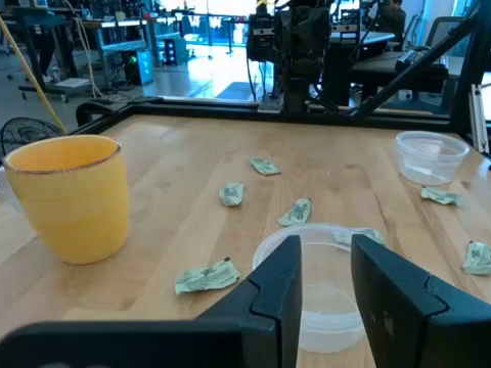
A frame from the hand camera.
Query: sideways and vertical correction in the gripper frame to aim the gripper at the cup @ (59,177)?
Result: 19.1 cm left / 2.4 cm down
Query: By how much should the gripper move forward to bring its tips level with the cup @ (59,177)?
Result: 14.4 cm
